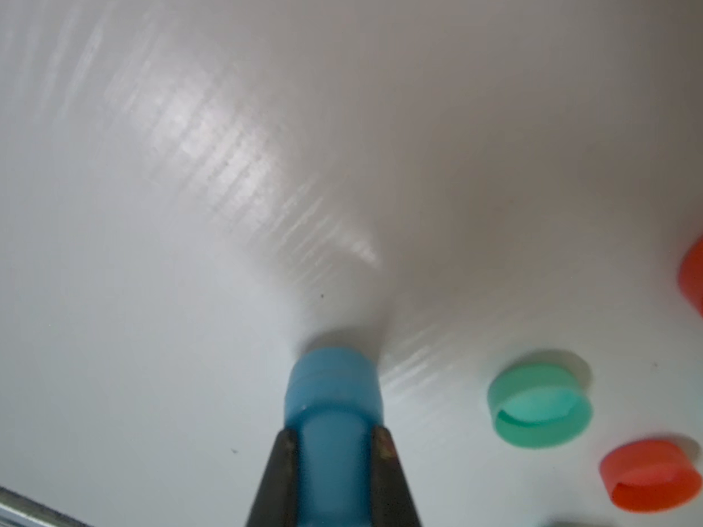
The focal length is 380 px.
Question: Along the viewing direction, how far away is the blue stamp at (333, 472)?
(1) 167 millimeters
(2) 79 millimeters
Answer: (2)

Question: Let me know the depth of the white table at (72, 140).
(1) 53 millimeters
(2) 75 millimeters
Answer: (2)

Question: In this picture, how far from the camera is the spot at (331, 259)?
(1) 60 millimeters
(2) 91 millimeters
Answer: (2)

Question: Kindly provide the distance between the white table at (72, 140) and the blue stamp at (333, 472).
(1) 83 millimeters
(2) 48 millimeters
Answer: (1)

